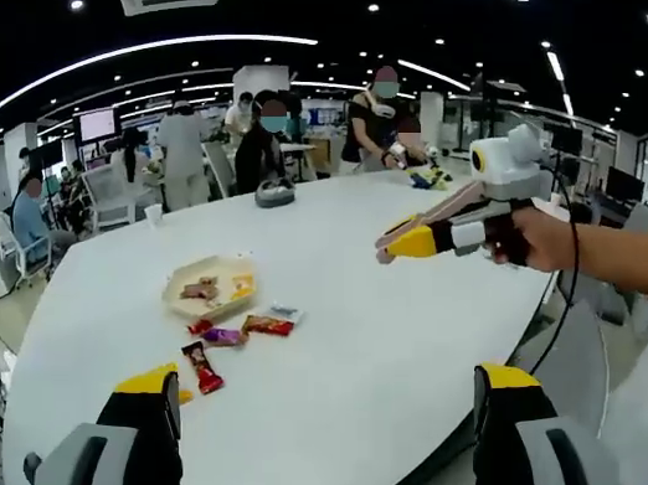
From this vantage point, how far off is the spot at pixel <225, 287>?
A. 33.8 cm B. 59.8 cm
B
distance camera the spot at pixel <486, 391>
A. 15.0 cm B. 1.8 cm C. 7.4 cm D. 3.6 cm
C
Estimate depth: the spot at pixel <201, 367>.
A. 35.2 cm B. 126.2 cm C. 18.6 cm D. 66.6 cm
A
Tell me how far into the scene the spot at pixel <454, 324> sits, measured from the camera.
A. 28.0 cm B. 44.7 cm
B
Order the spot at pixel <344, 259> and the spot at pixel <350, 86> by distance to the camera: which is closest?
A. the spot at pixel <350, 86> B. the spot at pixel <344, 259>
B
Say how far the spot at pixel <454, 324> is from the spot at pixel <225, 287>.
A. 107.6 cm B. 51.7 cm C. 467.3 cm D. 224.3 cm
B
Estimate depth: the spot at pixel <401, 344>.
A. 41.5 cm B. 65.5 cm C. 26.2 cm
A
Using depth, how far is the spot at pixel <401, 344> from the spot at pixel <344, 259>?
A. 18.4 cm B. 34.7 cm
B
